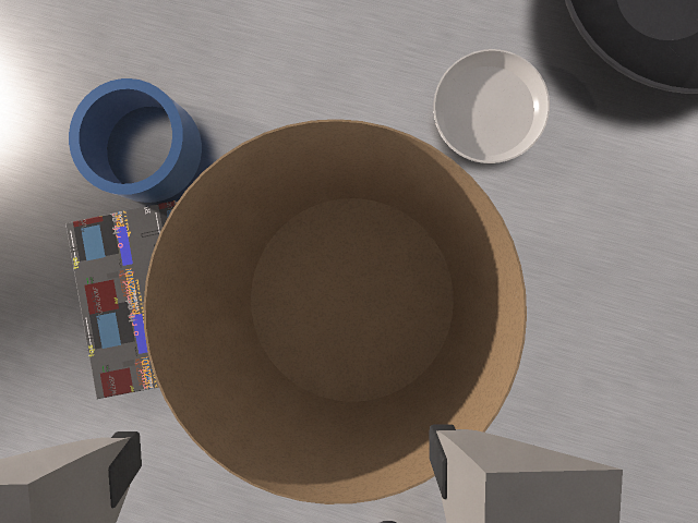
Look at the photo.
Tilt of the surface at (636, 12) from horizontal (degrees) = 0°
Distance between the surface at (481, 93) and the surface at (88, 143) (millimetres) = 328 mm
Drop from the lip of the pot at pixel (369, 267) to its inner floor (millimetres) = 179 mm
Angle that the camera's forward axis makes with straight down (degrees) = 4°
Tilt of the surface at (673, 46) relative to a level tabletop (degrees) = 26°
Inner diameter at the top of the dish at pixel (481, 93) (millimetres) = 91 mm
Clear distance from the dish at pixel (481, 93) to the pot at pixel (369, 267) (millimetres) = 60 mm
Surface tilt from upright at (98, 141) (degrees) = 0°
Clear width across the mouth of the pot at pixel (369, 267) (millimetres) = 206 mm
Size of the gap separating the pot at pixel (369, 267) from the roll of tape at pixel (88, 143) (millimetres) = 79 mm
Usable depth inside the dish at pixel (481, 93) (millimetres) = 14 mm
